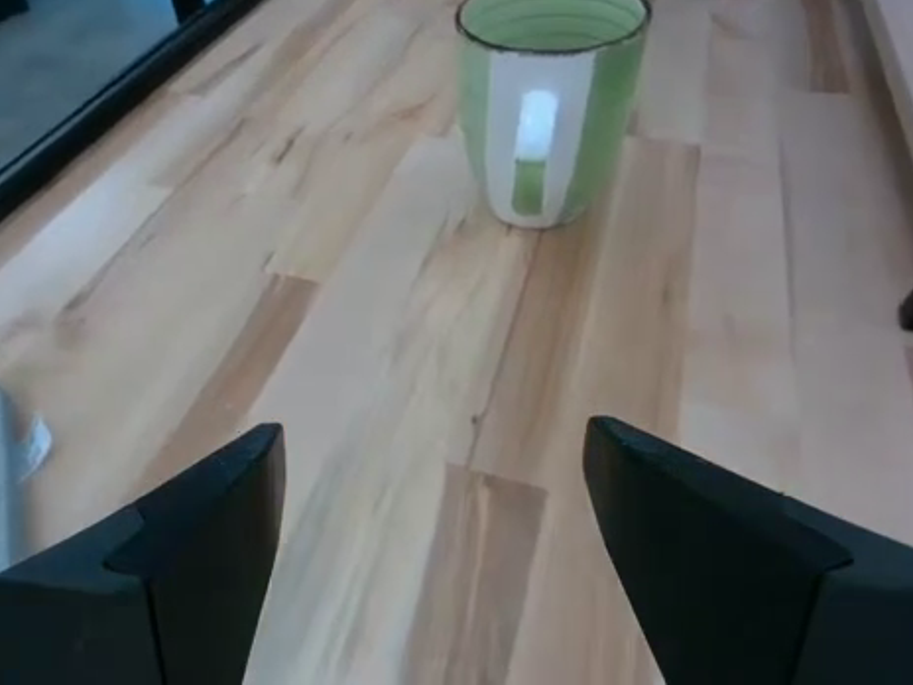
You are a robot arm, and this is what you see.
Am I to the right of the green mug near (x=547, y=95), meaning I should slide left? (yes/no)
Answer: no
From the fingertips, how far forward (along the gripper axis) is the green mug near (x=547, y=95) (inches)?
Answer: 7.7 inches
Point the gripper at the green mug near (x=547, y=95): going by the camera picture, up or down?
Answer: up
